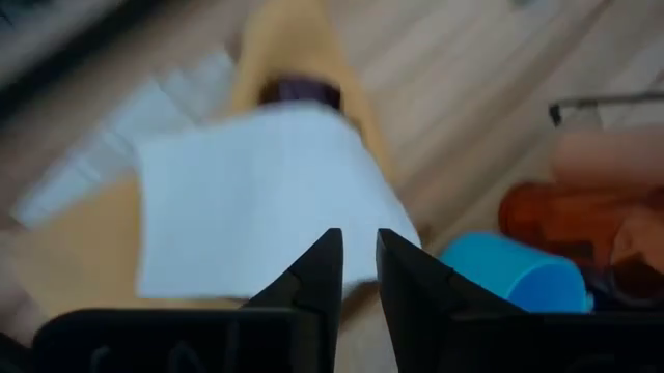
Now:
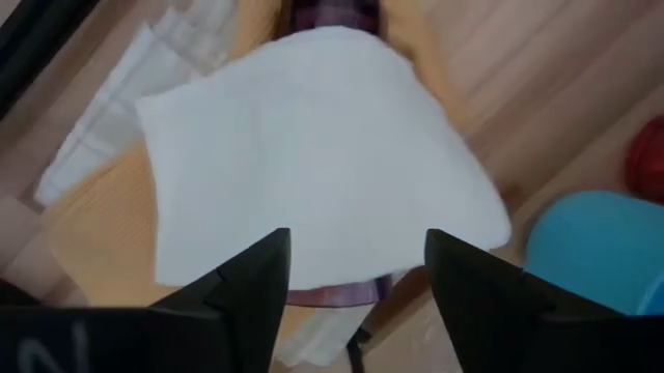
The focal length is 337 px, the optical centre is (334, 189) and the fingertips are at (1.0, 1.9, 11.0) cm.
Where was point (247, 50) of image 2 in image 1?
[238, 110]
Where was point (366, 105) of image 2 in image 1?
[330, 164]
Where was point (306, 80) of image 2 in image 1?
[288, 142]
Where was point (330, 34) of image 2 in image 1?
[307, 114]
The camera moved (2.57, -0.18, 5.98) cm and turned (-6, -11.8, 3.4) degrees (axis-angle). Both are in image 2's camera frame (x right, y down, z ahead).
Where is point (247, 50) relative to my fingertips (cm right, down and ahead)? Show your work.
Match in image 1: (238, 110)
Lens distortion: small
Without the rotation = (238, 110) rotated by (6, 11.8, -3.4) degrees = (303, 79)
Shift in x = 303 - 247 = 56 px
Pixels from centre = 303 - 334 = -31 px
Depth = (focal length · move right - pixels from centre · move ahead) / shift = (337 · 2.57 - (-31) · 5.98) / 56 = (866.09 - (-185.38)) / 56 = 1051.47 / 56 = 18.8 cm
Right of the camera ≈ -4.9 cm
Down from the camera ≈ -7.9 cm
Offset = (right, down, depth) - fingertips = (-4.9, -7.9, 18.8) - (1.0, 1.9, 11.0) = (-5.9, -9.8, 7.8) cm
Is that point where the fingertips would close? no
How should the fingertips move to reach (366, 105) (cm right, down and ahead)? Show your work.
Match in image 1: (330, 164)
Lens distortion: small
Without the rotation = (330, 164) rotated by (6, 11.8, -3.4) degrees = (398, 125)
Shift in x = 398 - 366 = 32 px
Pixels from centre = 398 - 334 = 64 px
Depth = (focal length · move right - pixels from centre · move ahead) / shift = (337 · 2.57 - 64 · 5.98) / 32 = (866.09 - 382.72) / 32 = 483.37 / 32 = 15.1 cm
Right of the camera = (x - centre x) · depth / focal length = (366 - 334) · 15.1 / 337 = 1.4 cm
Down from the camera = (y - centre y) · depth / focal length = (105 - 189) · 15.1 / 337 = -3.8 cm
Offset = (right, down, depth) - fingertips = (1.4, -3.8, 15.1) - (1.0, 1.9, 11.0) = (0.4, -5.7, 4.1) cm
Is that point where the fingertips would close? no
